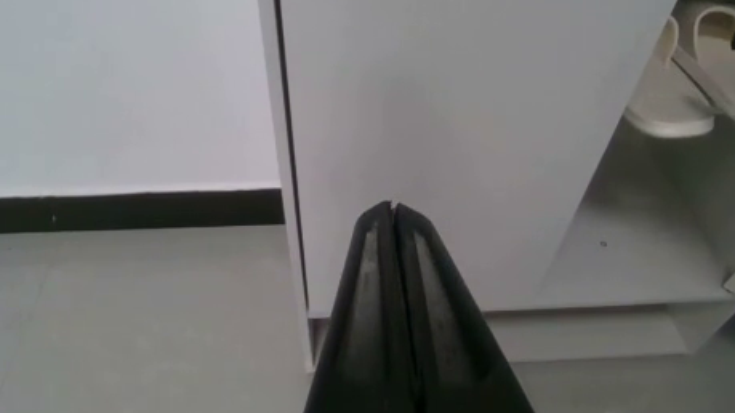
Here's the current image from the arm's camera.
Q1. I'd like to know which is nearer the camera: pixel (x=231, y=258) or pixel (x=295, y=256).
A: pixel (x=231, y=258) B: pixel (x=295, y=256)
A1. B

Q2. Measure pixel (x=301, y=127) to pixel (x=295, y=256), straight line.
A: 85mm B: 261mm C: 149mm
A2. C

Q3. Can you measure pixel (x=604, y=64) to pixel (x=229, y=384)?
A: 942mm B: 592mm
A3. B

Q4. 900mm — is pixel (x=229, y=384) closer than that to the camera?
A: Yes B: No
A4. A

